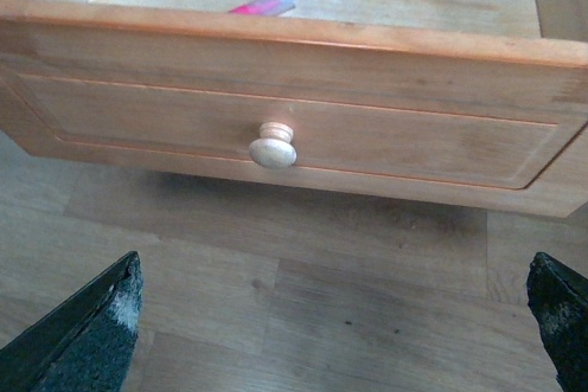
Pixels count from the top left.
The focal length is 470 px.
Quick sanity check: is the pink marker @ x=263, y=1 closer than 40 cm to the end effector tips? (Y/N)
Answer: Y
